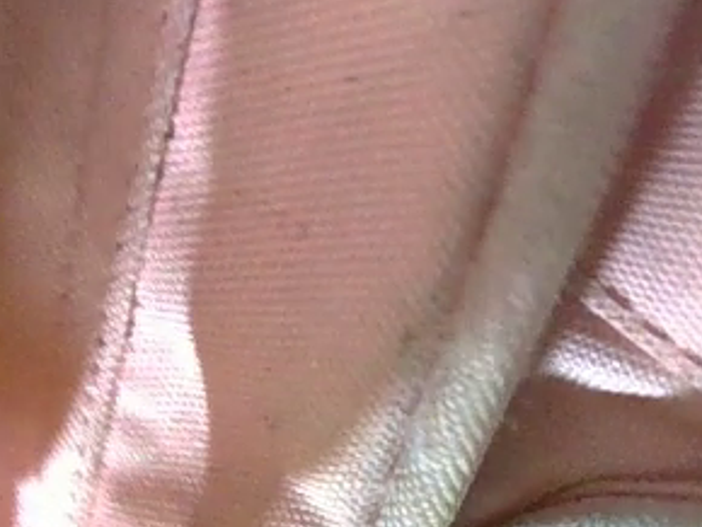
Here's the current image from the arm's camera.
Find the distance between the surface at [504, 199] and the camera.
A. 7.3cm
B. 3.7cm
A
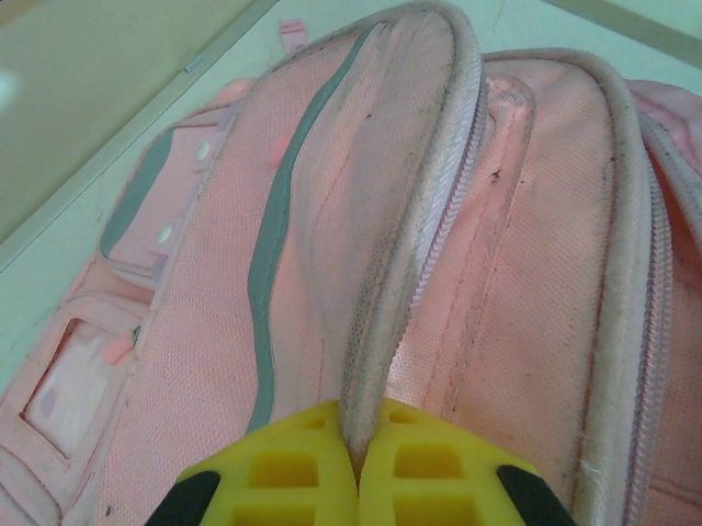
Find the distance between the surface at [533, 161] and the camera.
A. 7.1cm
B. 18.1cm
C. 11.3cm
C
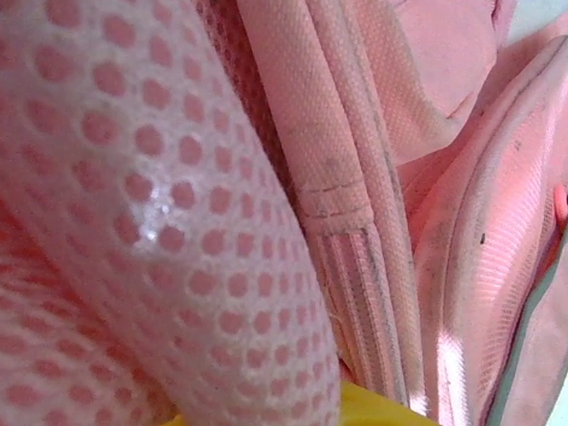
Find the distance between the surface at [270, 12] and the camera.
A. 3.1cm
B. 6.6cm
B
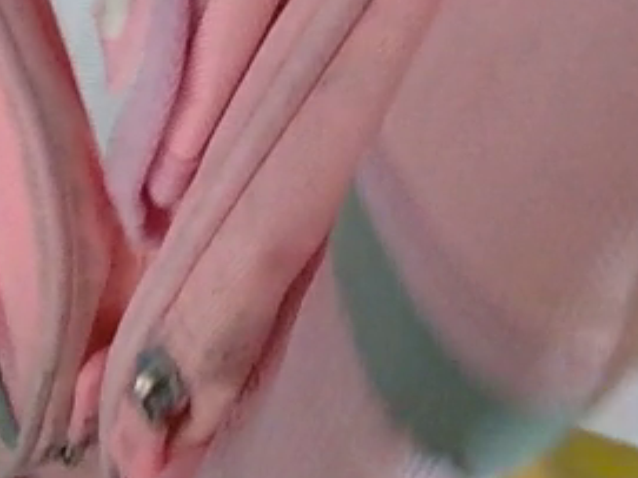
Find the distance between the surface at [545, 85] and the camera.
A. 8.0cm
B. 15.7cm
A
